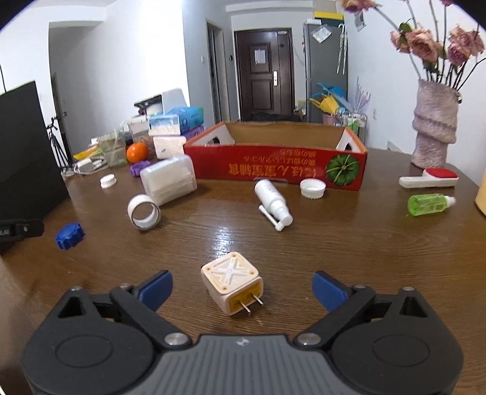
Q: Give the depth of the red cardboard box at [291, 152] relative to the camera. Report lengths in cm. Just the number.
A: 36.2
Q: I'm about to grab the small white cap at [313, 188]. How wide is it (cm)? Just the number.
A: 4.0
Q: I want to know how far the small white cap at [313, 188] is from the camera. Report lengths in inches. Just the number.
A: 13.8
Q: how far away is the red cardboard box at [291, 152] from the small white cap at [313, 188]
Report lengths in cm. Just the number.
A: 7.0
